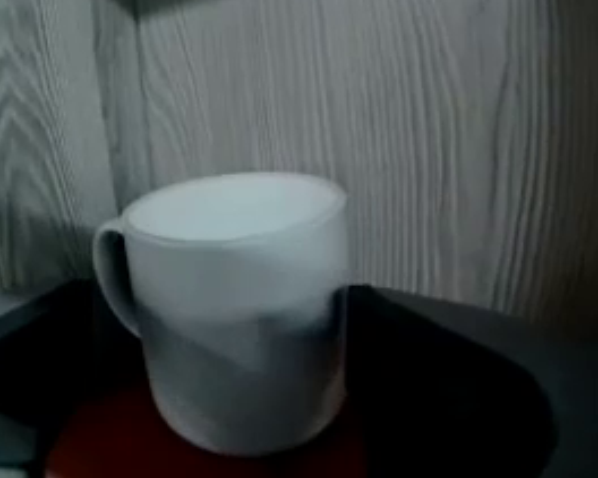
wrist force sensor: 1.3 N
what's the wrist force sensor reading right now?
the wrist force sensor reads 1.3 N.
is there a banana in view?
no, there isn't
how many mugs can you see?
just one
The white cup at (234, 304): less than 17 cm from camera? (yes/no)
Yes
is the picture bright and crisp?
not really, it's pretty dim and a bit blurry.
